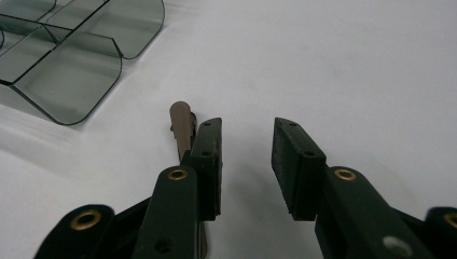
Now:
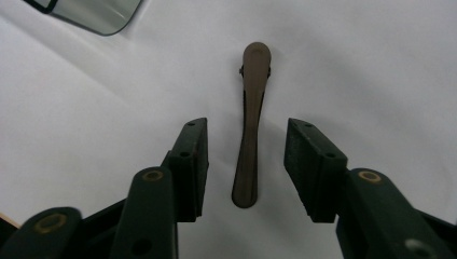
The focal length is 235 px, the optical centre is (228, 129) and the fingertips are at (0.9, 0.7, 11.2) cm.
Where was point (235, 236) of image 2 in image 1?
out of view
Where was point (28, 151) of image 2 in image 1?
out of view
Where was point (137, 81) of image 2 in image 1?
[83, 161]
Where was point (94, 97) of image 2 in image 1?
[36, 184]
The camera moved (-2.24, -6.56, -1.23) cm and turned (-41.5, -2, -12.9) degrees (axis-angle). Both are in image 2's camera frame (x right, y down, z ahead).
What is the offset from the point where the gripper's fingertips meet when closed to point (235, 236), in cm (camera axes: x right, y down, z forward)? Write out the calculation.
Match in image 1: out of view, so can't triangulate
Estimated depth ~ 12.8 cm
Right of the camera = (x - centre x) * depth / focal length = (235 - 228) * 12.8 / 235 = 0.4 cm
Down from the camera = (y - centre y) * depth / focal length = (236 - 129) * 12.8 / 235 = 5.8 cm
Offset = (right, down, depth) - fingertips = (0.4, 5.8, 12.8) - (0.9, 0.7, 11.2) = (-0.5, 5.1, 1.6) cm
Is that point where the fingertips would close? no
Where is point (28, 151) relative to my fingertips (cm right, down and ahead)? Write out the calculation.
Match in image 1: out of view, so can't triangulate
Estimated depth ~ 12.7 cm
Right of the camera = (x - centre x) * depth / focal length = (28 - 228) * 12.7 / 235 = -10.8 cm
Down from the camera = (y - centre y) * depth / focal length = (151 - 129) * 12.7 / 235 = 1.2 cm
Offset = (right, down, depth) - fingertips = (-10.8, 1.2, 12.7) - (0.9, 0.7, 11.2) = (-11.7, 0.5, 1.5) cm
Is that point where the fingertips would close? no
